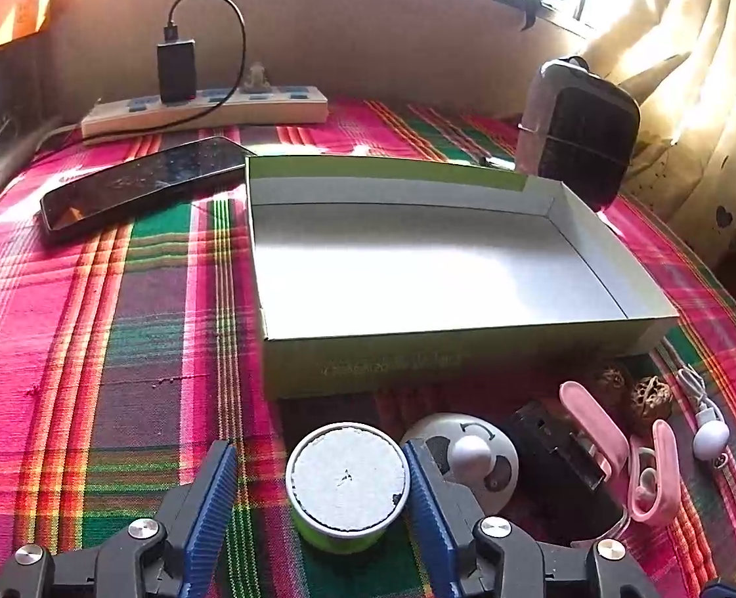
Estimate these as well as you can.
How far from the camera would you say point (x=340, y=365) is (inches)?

5

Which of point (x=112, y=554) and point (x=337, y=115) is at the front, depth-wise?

point (x=112, y=554)

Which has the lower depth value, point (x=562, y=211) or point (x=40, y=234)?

point (x=40, y=234)

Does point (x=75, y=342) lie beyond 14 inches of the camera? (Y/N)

N.

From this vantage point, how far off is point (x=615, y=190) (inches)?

13

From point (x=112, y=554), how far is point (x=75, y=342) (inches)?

5

